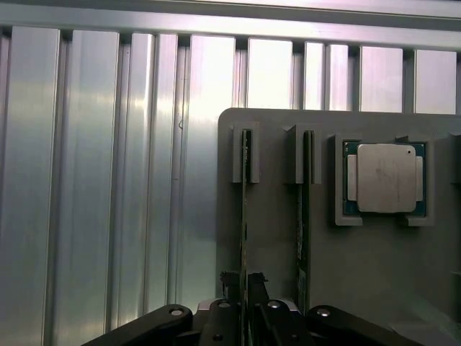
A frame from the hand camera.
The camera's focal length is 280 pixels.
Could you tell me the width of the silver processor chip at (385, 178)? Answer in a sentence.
The width across the silver processor chip at (385, 178) works out to 0.038 metres.
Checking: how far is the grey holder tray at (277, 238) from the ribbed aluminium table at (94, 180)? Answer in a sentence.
The Euclidean distance from the grey holder tray at (277, 238) to the ribbed aluminium table at (94, 180) measures 0.127 metres.
